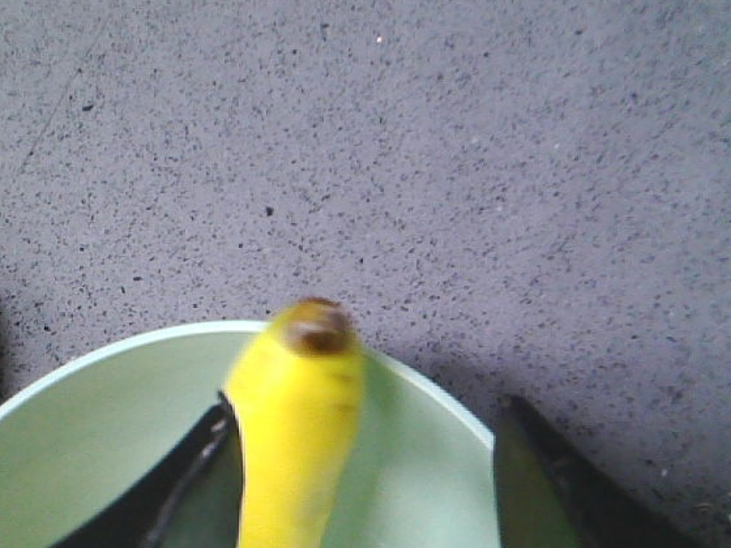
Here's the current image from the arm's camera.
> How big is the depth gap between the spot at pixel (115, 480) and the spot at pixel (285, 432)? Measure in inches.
2.3
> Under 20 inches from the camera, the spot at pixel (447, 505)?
yes
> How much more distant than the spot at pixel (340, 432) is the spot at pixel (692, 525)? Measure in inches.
2.6
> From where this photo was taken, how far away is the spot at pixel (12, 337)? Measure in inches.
11.7
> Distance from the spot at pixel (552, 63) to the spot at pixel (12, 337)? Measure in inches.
11.7
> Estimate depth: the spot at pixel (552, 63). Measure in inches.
13.1
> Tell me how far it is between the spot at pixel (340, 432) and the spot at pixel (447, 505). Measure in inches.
2.1
